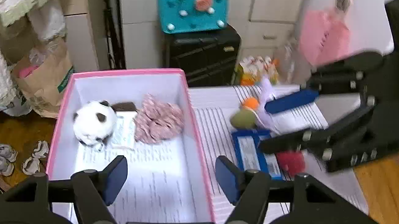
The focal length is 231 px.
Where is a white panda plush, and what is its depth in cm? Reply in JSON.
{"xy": [94, 121], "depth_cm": 35.4}
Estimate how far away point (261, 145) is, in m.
0.17
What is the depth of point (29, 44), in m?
1.05
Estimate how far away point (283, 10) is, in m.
1.09
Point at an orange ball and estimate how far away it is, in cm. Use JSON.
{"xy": [250, 103], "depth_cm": 45.2}
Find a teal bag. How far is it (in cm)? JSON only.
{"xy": [193, 6], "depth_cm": 85.4}
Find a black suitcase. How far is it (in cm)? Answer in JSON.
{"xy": [202, 55], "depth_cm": 97.5}
